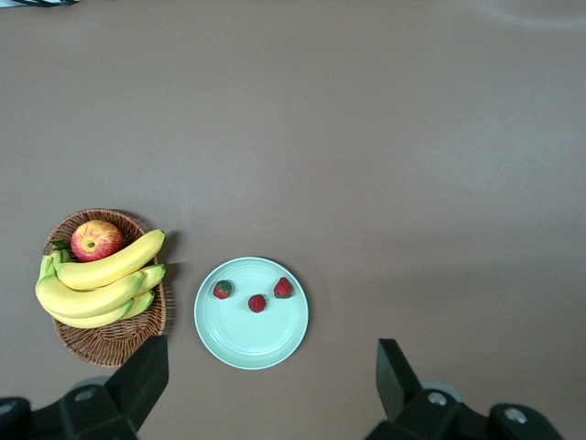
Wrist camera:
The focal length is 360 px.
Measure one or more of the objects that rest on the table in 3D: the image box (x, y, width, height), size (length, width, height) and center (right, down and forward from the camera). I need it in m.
1. turquoise plate: [194, 257, 115, 112], [0.196, 0.194, 0.016], [-0.075, 0.165, 0.633] m

